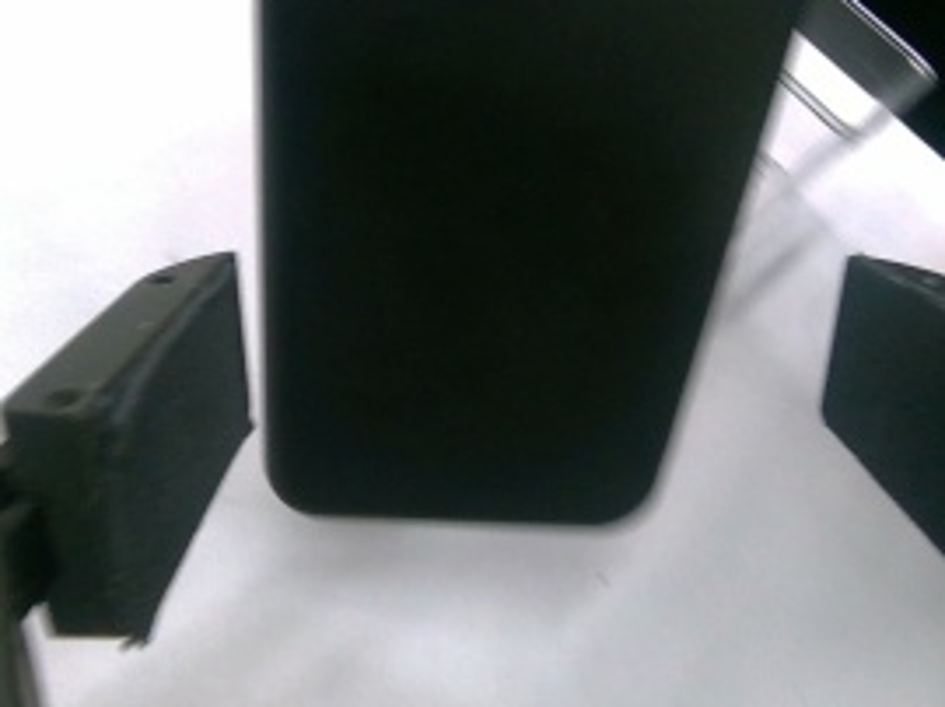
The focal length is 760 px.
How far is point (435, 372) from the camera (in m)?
0.130
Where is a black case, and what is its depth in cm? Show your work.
Pixel: (516, 78)
Opposite edges: (264, 194), (740, 194)
Size in pixels = 740 - 264 = 476 px
Actual size ≈ 7.4 cm
Distance = focal length * actual size / size in pixels = 760 * 7.4 / 476 = 11.8 cm
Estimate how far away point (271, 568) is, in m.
0.168
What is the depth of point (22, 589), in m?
0.065
